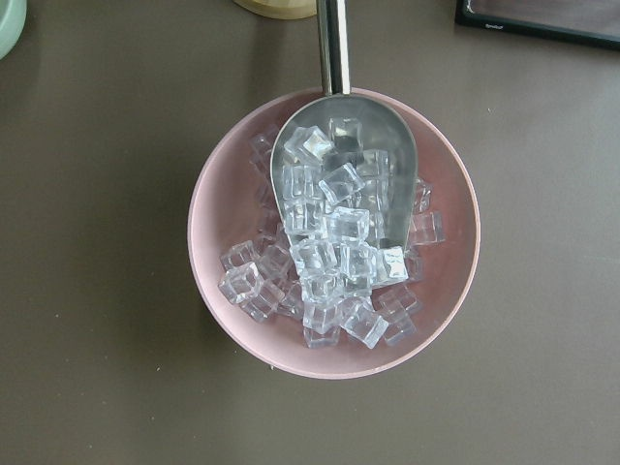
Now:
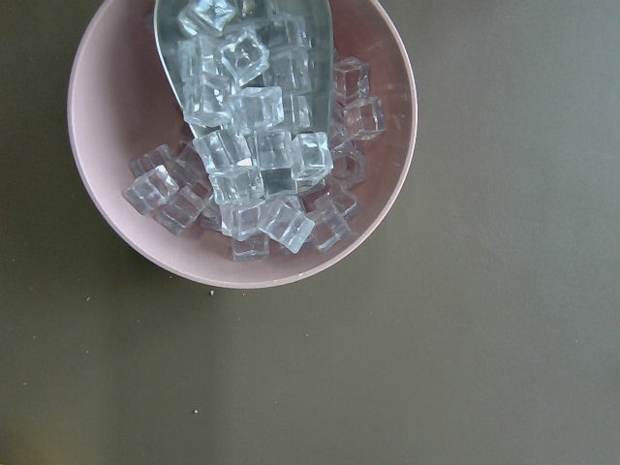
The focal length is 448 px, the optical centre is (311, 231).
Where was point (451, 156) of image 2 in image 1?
[489, 255]
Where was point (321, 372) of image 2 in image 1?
[366, 444]
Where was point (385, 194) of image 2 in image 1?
[447, 299]
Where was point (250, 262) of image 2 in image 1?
[320, 348]
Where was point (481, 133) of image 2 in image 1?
[515, 236]
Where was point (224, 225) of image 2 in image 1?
[306, 318]
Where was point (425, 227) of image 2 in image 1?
[464, 315]
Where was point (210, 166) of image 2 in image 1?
[302, 269]
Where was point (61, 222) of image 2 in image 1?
[140, 297]
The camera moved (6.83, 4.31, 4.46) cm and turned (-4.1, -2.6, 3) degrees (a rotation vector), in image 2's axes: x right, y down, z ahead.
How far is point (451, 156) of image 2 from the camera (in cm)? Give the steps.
Same point in image 1: (489, 255)
Lens distortion: small
Corrected for the turn = (489, 255) rotated by (4.1, 2.6, -3) degrees = (513, 213)
Parallax in x = 513 - 451 = 62 px
Pixels from centre = 513 - 311 = 202 px
Depth = (focal length * move right - pixels from centre * move ahead) / parallax = (448 * 6.83 - 202 * 4.46) / 62 = (3059.84 - 900.92) / 62 = 2158.92 / 62 = 34.8 cm
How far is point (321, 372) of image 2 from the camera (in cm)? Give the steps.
Same point in image 1: (366, 444)
Lens distortion: small
Corrected for the turn = (366, 444) rotated by (4.1, 2.6, -3) degrees = (395, 404)
Parallax in x = 395 - 321 = 74 px
Pixels from centre = 395 - 311 = 84 px
Depth = (focal length * move right - pixels from centre * move ahead) / parallax = (448 * 6.83 - 84 * 4.46) / 74 = (3059.84 - 374.64) / 74 = 2685.2 / 74 = 36.3 cm
